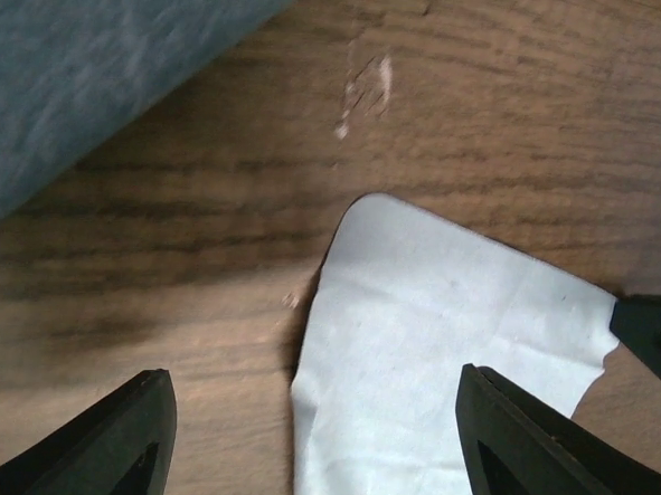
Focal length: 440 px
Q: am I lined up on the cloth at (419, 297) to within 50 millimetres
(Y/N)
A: Y.
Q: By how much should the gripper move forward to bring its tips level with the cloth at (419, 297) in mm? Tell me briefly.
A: 44 millimetres.
